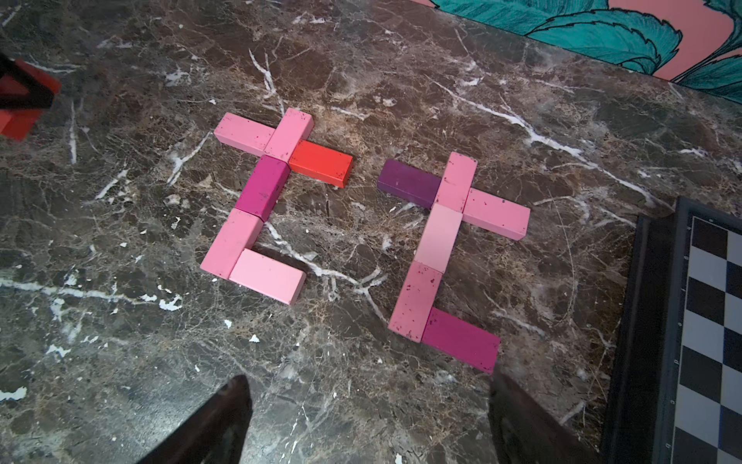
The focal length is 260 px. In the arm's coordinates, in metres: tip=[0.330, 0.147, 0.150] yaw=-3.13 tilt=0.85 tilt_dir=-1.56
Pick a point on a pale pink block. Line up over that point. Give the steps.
Pale pink block: pixel (240, 229)
Going straight down, the gripper lands at: (368, 366)
Gap right in the picture ≈ -0.121 m
Gap up in the picture ≈ 0.109 m
Picture right, in the arm's axes = (cos(yaw), sin(yaw)) = (cos(-3.13), sin(-3.13)) = (-1.000, -0.012)
Picture up, in the arm's axes = (-sin(yaw), cos(yaw)) = (0.012, -1.000)
Move = gap right × picture right + gap up × picture up = -0.121 × (-1.000, -0.012) + 0.109 × (0.012, -1.000) = (0.122, -0.108) m
New position = tip + move = (0.330, 0.147) + (0.122, -0.108) = (0.452, 0.039) m
Distance to move = √(0.122² + (-0.108)²) = 0.163 m
Lined up already (within 0.02 m)? 0.163 ≥ 0.02, so no
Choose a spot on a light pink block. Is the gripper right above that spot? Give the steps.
Light pink block: pixel (493, 213)
Going straight down, the gripper lands at: (368, 366)
Gap right in the picture ≈ 0.121 m
Gap up in the picture ≈ 0.128 m
Picture right, in the arm's axes = (cos(yaw), sin(yaw)) = (cos(-3.13), sin(-3.13)) = (-1.000, -0.012)
Picture up, in the arm's axes = (-sin(yaw), cos(yaw)) = (0.012, -1.000)
Move = gap right × picture right + gap up × picture up = 0.121 × (-1.000, -0.012) + 0.128 × (0.012, -1.000) = (-0.119, -0.129) m
New position = tip + move = (0.330, 0.147) + (-0.119, -0.129) = (0.211, 0.018) m
Distance to move = √((-0.119)² + (-0.129)²) = 0.176 m
Lined up (within 0.02 m)? 0.176 ≥ 0.02, so no
